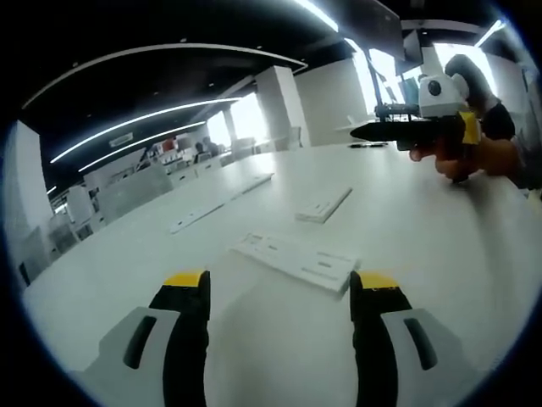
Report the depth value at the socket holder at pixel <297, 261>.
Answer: about 0.172 meters
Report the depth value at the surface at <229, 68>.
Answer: about 3.262 meters
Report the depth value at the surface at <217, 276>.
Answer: about 0.180 meters
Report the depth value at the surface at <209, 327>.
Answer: about 0.117 meters
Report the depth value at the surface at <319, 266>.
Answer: about 0.157 meters
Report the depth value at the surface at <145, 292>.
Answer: about 0.166 meters
